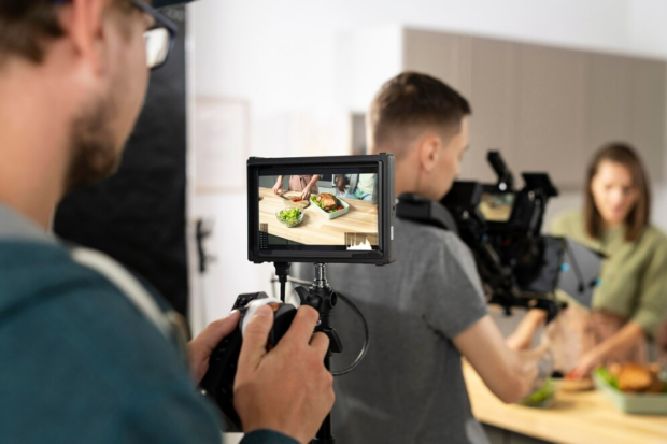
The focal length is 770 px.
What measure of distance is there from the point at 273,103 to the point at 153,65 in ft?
8.12

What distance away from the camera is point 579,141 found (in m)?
3.68

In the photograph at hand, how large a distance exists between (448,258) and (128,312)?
71 cm

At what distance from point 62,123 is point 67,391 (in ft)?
0.55

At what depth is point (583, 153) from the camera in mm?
3730

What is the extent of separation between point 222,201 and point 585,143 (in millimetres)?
1824

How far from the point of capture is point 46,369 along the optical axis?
352 millimetres

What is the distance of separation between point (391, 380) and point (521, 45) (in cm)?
261

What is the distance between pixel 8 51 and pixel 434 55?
2697 millimetres

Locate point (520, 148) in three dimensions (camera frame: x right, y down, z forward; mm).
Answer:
(806, -316, 3342)

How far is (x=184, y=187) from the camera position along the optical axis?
2746 mm

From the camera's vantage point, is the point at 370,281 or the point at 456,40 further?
the point at 456,40

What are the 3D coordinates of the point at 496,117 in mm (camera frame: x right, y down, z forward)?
(674, -431, 3199)

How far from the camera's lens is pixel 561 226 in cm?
297

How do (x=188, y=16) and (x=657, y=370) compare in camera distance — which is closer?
(x=657, y=370)

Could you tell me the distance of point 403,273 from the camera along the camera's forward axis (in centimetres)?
103

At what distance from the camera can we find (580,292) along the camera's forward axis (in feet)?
4.71

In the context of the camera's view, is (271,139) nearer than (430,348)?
No

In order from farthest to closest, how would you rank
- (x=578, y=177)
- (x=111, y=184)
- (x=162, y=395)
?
(x=578, y=177), (x=111, y=184), (x=162, y=395)

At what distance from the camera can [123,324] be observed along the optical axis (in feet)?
1.21

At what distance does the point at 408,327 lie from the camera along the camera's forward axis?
1021 mm

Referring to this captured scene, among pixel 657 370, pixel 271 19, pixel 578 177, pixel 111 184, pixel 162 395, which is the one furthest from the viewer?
pixel 578 177

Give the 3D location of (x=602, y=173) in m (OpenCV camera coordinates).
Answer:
(0.97, -0.17, 2.80)
